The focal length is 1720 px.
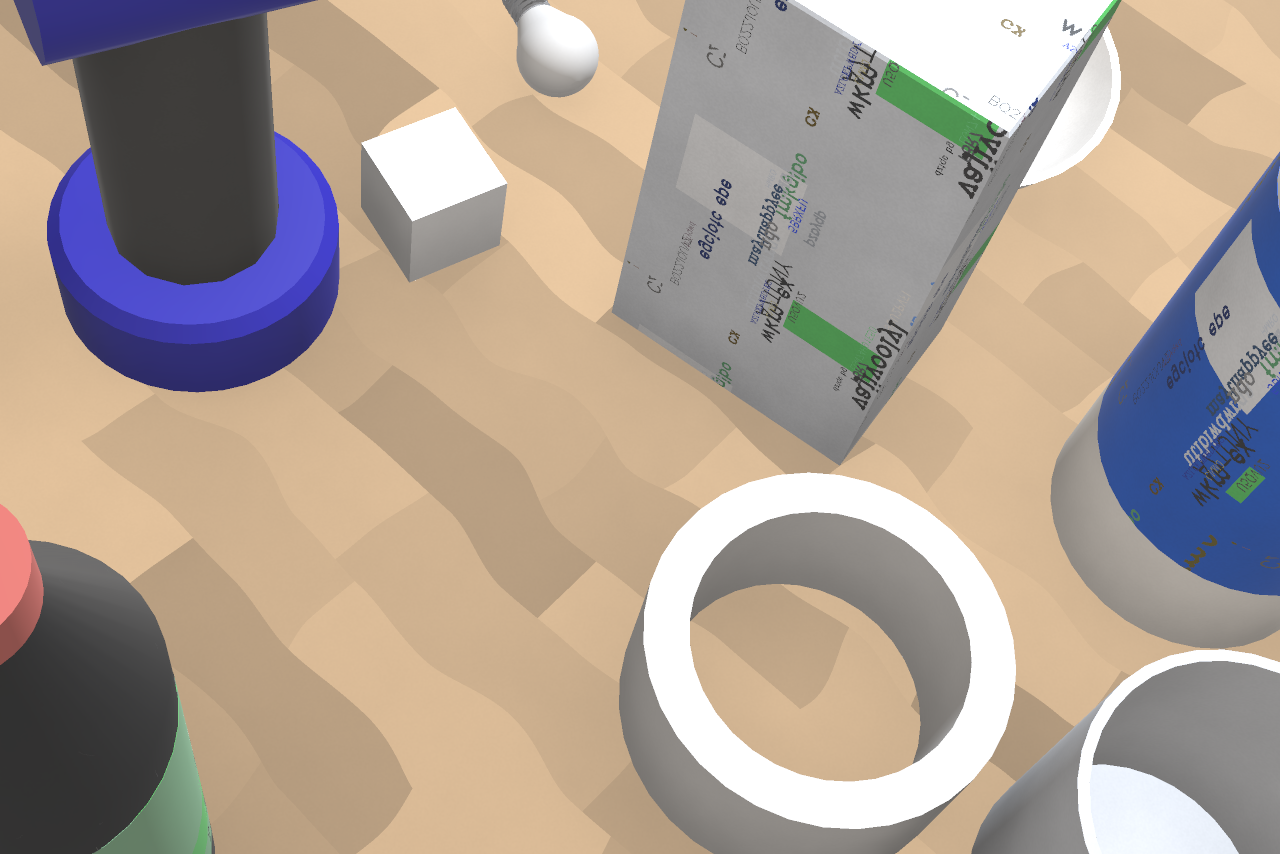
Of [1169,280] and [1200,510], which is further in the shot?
[1169,280]

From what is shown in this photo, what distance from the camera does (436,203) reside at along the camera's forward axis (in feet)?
1.716

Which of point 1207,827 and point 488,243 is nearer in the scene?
point 1207,827

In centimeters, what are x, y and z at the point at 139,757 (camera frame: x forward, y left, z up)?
(32.9, 9.6, -6.3)

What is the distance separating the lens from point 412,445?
0.519m

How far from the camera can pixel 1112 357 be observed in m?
0.572

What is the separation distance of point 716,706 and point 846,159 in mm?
161

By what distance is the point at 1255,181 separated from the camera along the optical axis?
620 millimetres

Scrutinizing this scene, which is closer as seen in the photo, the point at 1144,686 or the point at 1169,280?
the point at 1144,686

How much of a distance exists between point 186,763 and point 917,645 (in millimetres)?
217

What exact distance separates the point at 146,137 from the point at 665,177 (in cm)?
14.1

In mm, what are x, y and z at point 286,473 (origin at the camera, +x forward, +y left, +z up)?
(508, 104, -14)

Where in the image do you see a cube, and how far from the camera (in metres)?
(432, 193), 0.525 metres

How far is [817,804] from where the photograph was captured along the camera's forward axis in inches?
16.98

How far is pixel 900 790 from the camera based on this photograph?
0.436 metres

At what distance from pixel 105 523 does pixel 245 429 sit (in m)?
0.049

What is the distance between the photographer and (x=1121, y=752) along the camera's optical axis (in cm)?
48.6

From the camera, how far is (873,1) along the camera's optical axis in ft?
1.349
